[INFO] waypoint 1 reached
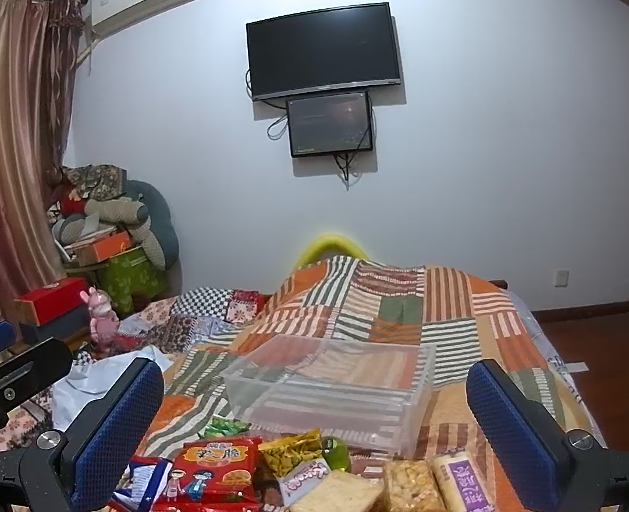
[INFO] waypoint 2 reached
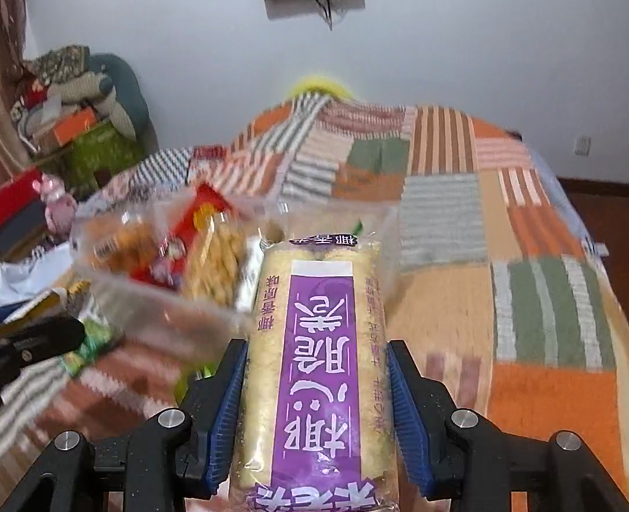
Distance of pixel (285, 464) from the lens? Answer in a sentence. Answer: The camera is 3.1 inches from pixel (285, 464).
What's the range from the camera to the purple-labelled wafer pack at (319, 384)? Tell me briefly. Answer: About 3.7 inches.
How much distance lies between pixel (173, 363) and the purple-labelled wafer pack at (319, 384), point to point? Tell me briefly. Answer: Somewhere around 8.2 inches.
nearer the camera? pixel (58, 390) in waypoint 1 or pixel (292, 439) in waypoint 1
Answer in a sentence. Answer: Pretty sure it's pixel (292, 439) in waypoint 1.
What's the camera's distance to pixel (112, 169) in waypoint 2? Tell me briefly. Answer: 59.1 inches, roughly.
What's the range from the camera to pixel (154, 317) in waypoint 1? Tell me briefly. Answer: 50.8 inches.
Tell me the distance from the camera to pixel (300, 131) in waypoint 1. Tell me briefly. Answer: 64.3 inches from the camera.
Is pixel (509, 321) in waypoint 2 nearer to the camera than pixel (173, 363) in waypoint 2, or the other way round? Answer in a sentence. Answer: Pixel (509, 321) in waypoint 2 is nearer the lens.
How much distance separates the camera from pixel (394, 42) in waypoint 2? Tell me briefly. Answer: Approximately 50.1 inches.
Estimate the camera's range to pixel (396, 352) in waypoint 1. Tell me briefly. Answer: Looks like 19.6 inches.
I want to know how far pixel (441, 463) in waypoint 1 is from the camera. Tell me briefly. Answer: Somewhere near 12.0 inches.
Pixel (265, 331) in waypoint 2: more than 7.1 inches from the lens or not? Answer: no
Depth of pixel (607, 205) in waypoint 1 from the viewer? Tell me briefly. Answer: 58.3 inches.
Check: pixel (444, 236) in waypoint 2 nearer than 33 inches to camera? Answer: yes
